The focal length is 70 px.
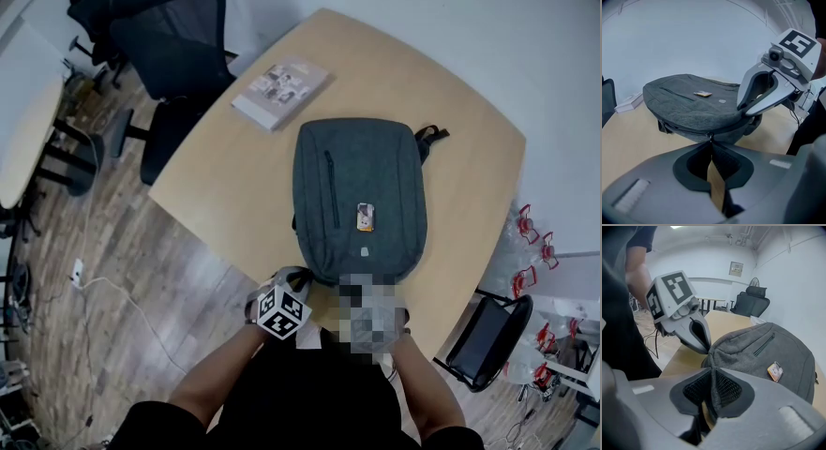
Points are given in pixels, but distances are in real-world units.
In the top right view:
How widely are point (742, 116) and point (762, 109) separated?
0.04m

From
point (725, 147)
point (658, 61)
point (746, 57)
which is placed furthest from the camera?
point (746, 57)

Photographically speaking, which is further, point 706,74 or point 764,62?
point 706,74

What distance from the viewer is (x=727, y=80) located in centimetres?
70.3

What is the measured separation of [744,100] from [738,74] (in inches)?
46.18

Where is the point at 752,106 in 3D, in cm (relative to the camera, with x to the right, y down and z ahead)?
(6.4, -0.8, 10.2)

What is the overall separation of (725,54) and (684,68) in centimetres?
59.9

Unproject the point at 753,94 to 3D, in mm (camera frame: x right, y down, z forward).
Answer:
(80, -35, 123)

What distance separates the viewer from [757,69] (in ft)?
0.34

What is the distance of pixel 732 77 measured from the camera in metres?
1.02

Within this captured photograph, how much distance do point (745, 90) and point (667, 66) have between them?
0.92 m

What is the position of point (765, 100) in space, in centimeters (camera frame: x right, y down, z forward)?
(8.2, -1.7, 9.0)

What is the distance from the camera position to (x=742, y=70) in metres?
1.01

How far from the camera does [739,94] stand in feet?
0.40

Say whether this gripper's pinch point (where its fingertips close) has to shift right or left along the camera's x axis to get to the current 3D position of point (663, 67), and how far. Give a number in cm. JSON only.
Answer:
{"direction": "left", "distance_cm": 59.4}

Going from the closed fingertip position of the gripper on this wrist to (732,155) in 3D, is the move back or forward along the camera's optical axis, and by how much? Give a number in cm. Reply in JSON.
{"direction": "back", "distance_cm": 4.9}

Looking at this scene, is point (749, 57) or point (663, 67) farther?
point (749, 57)

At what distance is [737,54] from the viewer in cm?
80.9

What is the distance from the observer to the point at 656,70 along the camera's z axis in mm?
545

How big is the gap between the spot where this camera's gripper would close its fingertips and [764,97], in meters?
0.11

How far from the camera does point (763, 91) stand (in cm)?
13.9

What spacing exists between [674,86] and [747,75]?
0.847 ft

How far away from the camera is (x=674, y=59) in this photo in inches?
22.43

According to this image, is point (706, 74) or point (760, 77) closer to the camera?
point (760, 77)

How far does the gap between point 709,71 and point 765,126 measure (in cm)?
92.0

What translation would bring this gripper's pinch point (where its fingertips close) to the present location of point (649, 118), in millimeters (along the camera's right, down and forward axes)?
(-212, -27, 52)

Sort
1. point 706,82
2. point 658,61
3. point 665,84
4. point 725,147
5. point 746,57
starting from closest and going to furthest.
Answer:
point 725,147
point 665,84
point 706,82
point 658,61
point 746,57
